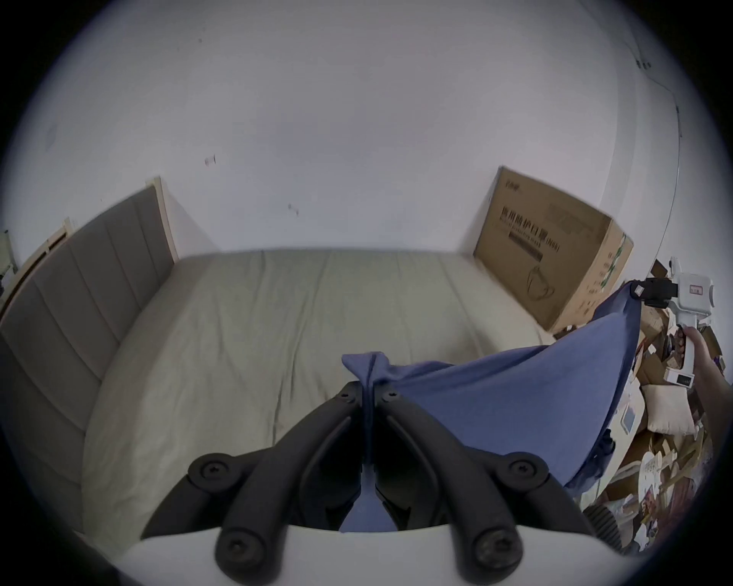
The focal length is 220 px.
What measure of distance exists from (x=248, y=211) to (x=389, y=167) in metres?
0.586

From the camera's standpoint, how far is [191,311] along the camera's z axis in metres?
0.520

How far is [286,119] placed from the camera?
0.569m

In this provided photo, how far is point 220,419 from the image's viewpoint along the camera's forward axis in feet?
1.041

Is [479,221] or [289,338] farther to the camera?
[479,221]

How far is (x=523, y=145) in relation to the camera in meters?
0.740

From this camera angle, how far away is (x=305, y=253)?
0.853 m

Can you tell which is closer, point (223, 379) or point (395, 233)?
point (223, 379)

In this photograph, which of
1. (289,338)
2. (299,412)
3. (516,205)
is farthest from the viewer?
(516,205)

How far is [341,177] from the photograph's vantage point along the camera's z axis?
75.2 centimetres

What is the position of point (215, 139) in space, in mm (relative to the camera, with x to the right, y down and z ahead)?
(-553, -568, 532)

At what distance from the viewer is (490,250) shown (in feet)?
3.191

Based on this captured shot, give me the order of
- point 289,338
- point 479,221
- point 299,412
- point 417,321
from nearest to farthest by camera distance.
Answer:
1. point 299,412
2. point 289,338
3. point 417,321
4. point 479,221

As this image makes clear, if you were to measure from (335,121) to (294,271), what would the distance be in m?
0.571

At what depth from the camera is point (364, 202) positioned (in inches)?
32.84

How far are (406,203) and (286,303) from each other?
641 mm

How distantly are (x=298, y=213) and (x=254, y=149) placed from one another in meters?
0.315

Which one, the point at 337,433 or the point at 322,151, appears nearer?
the point at 337,433

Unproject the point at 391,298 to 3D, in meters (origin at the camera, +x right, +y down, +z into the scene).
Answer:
(0.079, 0.013, 0.688)

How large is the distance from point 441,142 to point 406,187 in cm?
25.6

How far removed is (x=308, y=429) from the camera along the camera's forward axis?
0.216ft

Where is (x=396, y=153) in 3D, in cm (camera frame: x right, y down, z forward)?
(11.4, -54.9, 72.7)

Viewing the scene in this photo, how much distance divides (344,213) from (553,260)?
0.854m
